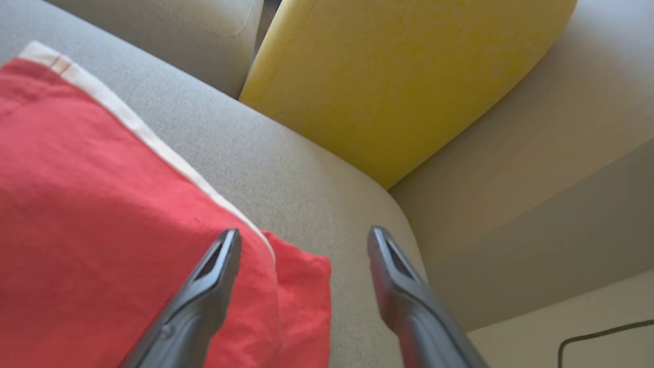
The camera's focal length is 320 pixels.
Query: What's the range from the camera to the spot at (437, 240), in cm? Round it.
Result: 46 cm
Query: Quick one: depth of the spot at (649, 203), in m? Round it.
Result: 0.34 m
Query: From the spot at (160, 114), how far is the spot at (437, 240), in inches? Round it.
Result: 15 in
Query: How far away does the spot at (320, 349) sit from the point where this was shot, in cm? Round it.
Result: 21 cm
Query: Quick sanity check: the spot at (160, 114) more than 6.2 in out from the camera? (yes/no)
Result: yes
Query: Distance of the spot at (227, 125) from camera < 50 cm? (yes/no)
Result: yes
